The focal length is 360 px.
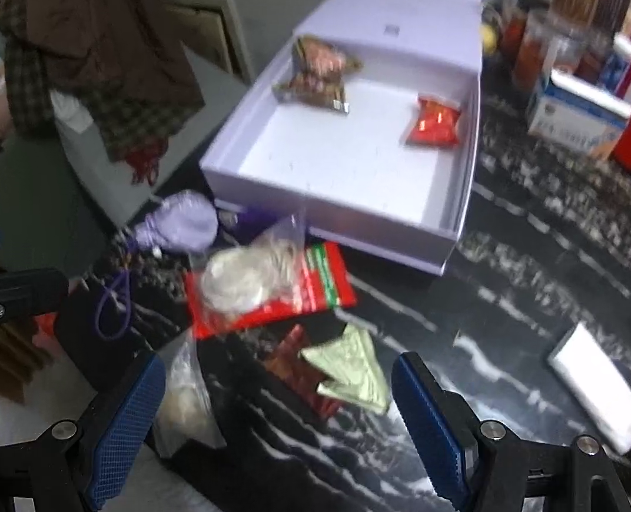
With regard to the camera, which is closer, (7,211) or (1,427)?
(7,211)

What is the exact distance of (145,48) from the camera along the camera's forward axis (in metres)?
0.735

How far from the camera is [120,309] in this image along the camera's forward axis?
303 mm

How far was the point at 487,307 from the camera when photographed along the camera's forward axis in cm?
28.1

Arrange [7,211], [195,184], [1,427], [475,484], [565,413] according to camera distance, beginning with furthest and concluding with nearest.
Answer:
1. [1,427]
2. [7,211]
3. [195,184]
4. [565,413]
5. [475,484]

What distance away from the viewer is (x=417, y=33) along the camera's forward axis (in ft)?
1.189

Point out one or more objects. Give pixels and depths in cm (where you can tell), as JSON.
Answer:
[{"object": "table", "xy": [551, 267], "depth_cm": 29.0}, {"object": "snack packet", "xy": [319, 70], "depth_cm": 34.8}, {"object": "folded foil packet", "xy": [348, 370], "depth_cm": 24.0}, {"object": "drawstring pouch", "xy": [180, 223], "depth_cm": 29.9}, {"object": "clear bag", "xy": [183, 400]}, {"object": "smaller packet", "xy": [433, 120], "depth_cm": 33.2}]

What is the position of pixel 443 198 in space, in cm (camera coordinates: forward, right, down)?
(32.6, 12.2, -5.4)

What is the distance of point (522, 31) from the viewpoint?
369 millimetres

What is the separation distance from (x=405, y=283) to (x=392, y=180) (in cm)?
10.3

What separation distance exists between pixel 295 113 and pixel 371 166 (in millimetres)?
114

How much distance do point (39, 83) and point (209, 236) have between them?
699 mm

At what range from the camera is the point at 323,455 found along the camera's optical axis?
241 mm

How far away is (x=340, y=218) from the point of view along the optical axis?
28.6 cm

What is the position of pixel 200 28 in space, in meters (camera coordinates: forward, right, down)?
(0.877, -0.322, -0.674)

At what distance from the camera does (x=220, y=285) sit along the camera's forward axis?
0.913ft

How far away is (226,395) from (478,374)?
0.201m
